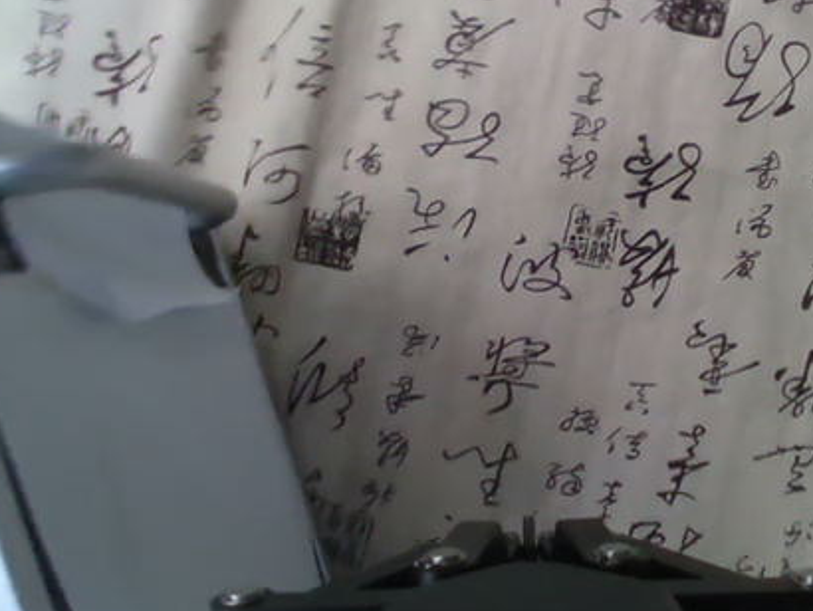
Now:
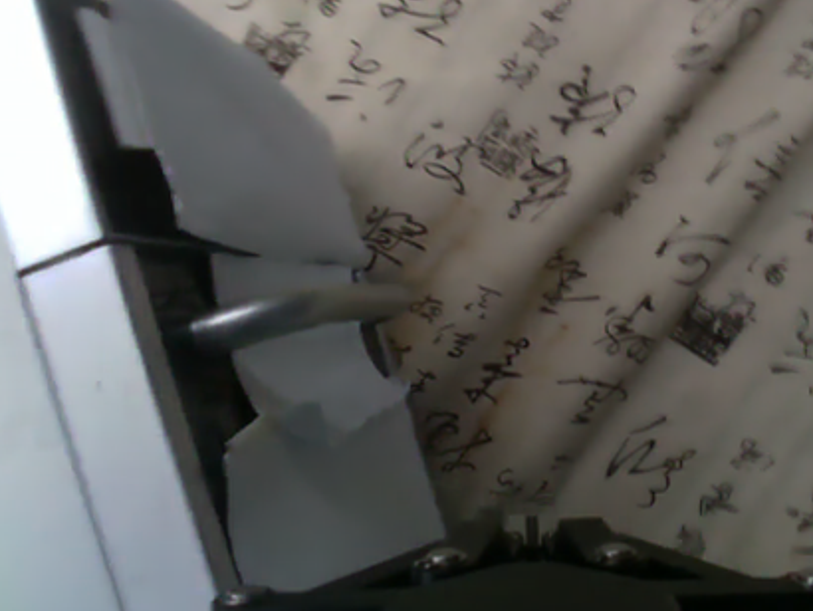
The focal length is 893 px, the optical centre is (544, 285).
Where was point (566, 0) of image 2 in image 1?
out of view
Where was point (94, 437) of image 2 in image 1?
out of view
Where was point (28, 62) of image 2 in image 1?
out of view
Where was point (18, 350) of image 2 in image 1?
out of view
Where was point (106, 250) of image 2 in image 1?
out of view
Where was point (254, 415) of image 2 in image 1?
out of view
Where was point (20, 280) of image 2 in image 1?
out of view
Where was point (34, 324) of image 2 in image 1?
out of view
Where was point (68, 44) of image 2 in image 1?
out of view
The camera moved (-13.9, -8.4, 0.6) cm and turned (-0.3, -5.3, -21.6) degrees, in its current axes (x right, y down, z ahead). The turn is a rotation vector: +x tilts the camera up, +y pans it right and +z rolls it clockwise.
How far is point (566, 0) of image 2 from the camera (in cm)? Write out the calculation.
In image 1: out of view, so can't triangulate
Depth by eye ≈ 48.1 cm
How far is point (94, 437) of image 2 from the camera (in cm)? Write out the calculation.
In image 1: out of view, so can't triangulate
Depth by eye ≈ 22.5 cm
